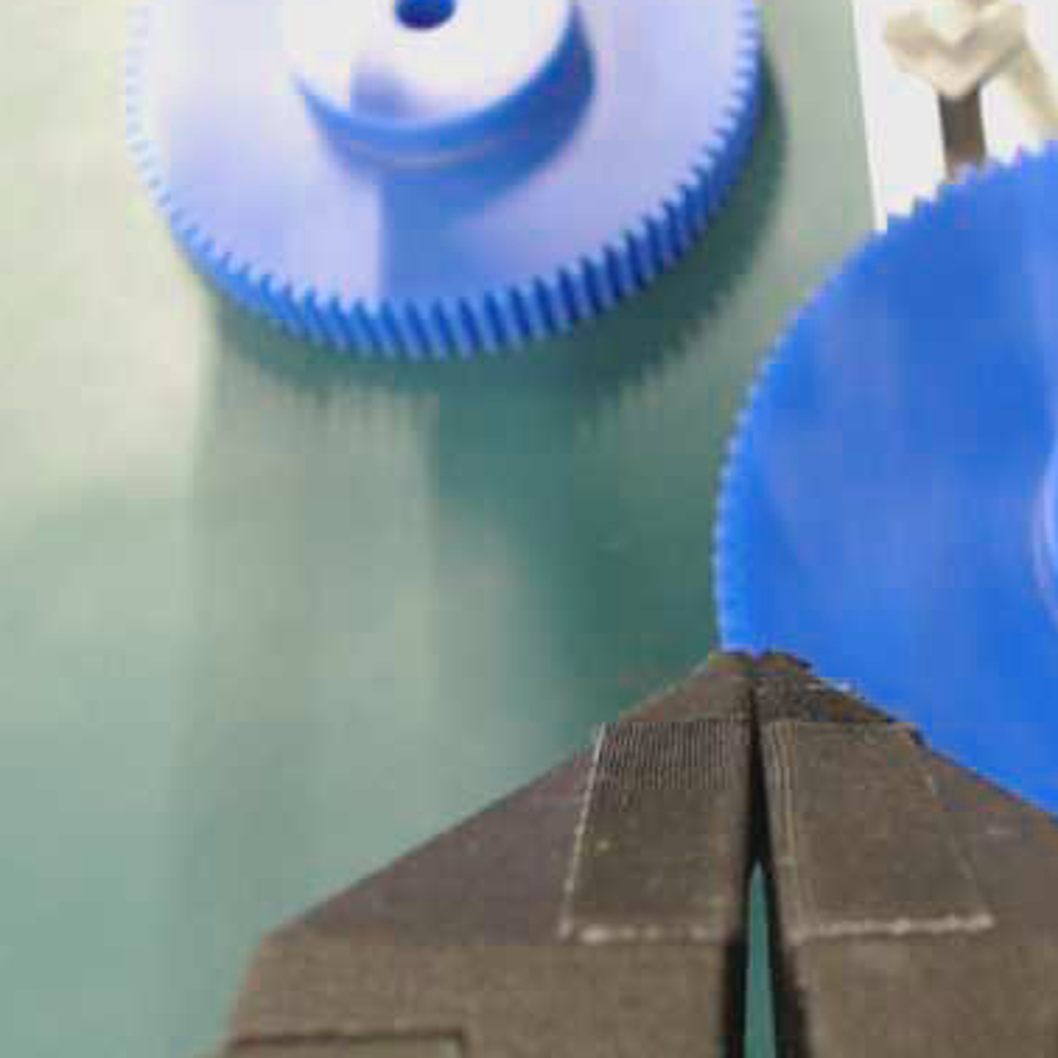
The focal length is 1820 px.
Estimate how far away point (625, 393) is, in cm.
32.7
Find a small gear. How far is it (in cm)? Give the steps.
Pixel: (412, 158)
Opposite edges: (138, 159), (743, 159)
Apparent span = 743 - 138 = 605 px
Real span ≈ 11.2 cm
Depth = focal length * real span / apparent span = 1820 * 11.2 / 605 = 33.7 cm
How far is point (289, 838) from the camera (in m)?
0.297
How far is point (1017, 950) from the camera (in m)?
0.092
